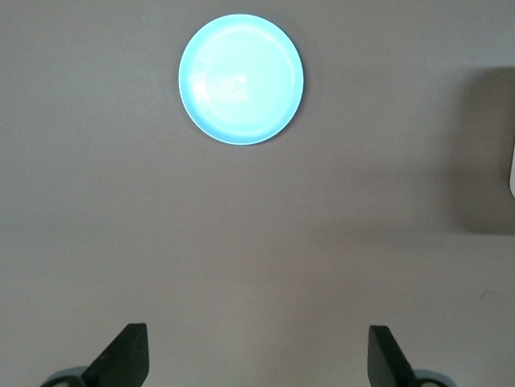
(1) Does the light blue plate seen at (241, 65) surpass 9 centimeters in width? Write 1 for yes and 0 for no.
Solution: 1
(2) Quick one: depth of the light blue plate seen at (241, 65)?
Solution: Somewhere near 22.0 inches.
